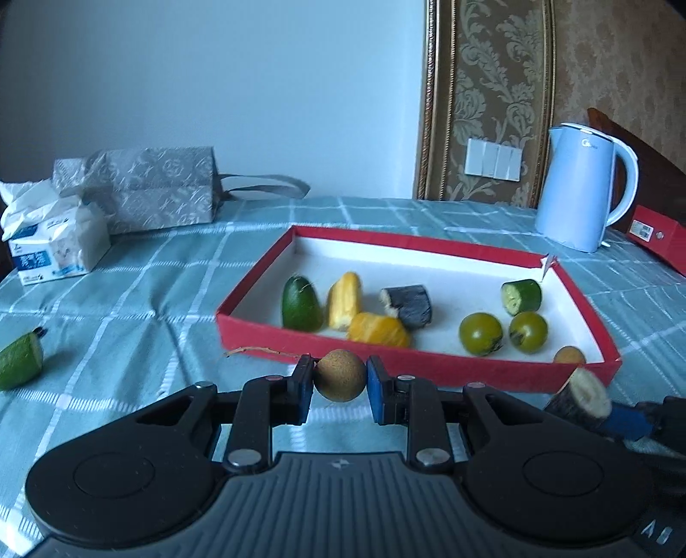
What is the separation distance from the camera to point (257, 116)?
2.063ft

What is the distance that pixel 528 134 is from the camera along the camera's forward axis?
676mm

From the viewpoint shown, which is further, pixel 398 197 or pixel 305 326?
pixel 398 197

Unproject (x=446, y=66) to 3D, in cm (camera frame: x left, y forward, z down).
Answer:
(-23.7, 56.5, -48.8)

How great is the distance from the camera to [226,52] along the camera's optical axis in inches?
21.28

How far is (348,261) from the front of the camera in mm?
361

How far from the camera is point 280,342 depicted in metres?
0.21

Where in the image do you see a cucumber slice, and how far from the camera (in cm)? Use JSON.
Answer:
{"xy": [521, 296], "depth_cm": 26.4}

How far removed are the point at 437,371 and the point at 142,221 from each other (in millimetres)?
438

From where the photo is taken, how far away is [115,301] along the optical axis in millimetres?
269

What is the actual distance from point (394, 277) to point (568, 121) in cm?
91.3

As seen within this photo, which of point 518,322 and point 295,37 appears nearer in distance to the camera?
point 518,322

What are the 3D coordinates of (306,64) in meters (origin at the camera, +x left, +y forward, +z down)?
(0.074, 0.582, -0.487)

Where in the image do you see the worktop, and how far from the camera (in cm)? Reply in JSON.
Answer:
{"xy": [150, 301], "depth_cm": 27.3}

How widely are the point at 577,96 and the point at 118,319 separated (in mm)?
1233

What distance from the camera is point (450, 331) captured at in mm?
259

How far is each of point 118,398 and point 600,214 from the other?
0.73 m

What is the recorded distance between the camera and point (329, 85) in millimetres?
612

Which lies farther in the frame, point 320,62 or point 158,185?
point 320,62
